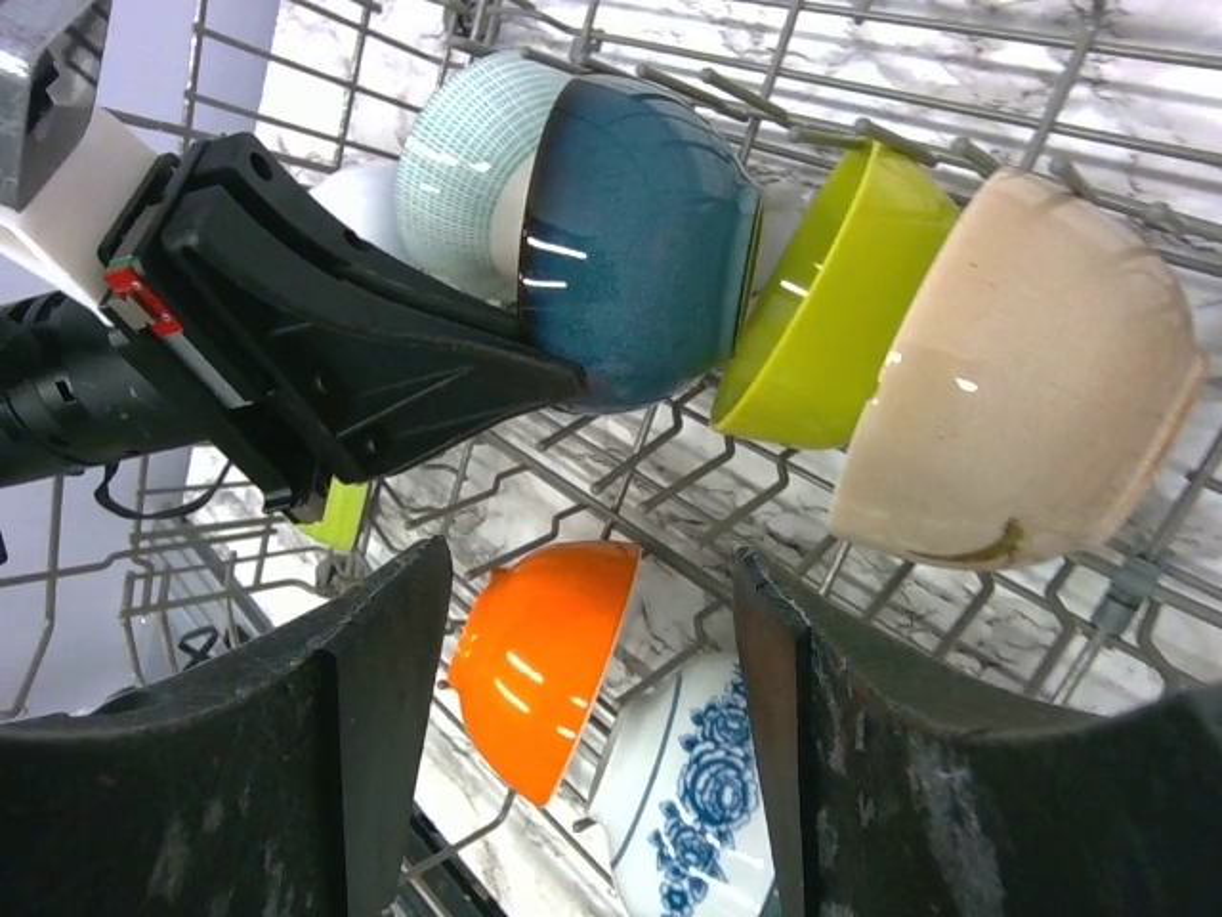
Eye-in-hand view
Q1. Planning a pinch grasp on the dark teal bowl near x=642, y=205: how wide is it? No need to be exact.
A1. 3in

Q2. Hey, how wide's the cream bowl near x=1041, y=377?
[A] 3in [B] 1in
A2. A

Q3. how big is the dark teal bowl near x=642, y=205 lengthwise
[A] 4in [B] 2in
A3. A

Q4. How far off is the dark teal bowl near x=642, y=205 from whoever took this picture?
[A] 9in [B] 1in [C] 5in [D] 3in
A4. A

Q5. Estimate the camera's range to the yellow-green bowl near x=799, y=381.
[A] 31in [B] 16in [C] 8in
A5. C

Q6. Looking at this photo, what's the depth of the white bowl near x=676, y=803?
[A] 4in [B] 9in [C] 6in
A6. B

